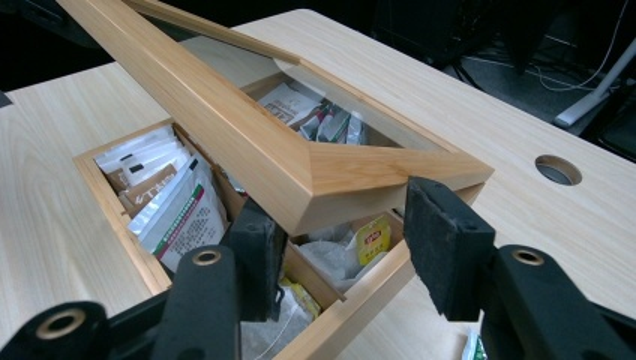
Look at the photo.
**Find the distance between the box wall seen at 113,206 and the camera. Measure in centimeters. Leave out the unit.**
22

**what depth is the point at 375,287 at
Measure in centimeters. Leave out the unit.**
19

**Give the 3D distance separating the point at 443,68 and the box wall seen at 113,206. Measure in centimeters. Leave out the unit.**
191

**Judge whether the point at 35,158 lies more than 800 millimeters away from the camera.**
No

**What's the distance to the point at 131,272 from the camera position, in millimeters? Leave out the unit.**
269

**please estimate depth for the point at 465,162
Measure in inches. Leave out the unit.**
9

